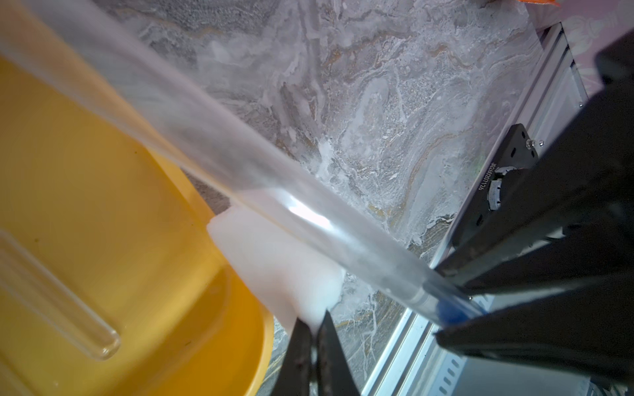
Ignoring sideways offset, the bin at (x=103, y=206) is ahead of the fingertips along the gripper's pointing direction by 5.4 cm.
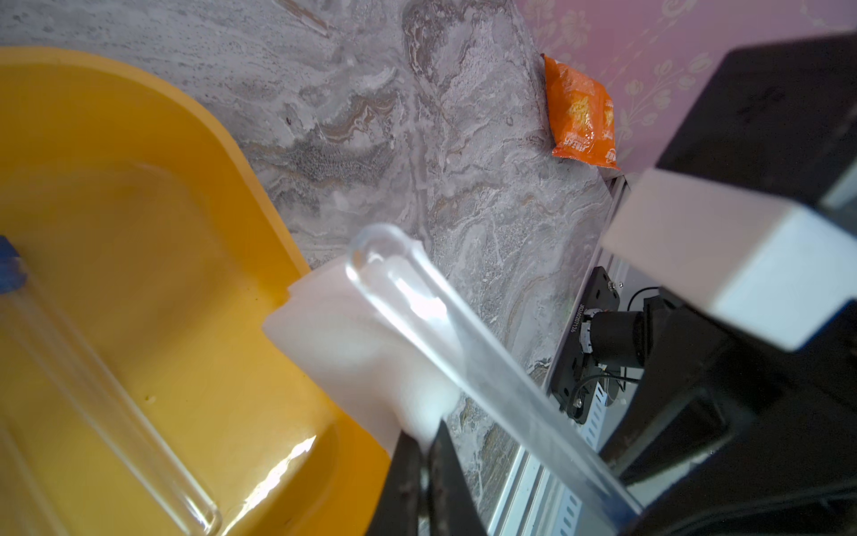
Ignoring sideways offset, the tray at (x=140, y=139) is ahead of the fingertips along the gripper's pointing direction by 9.3 cm.
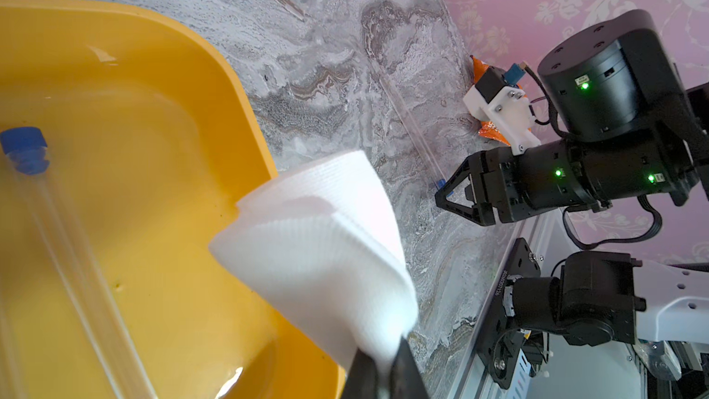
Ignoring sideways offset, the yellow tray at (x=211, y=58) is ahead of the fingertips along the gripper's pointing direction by 12.9 cm.
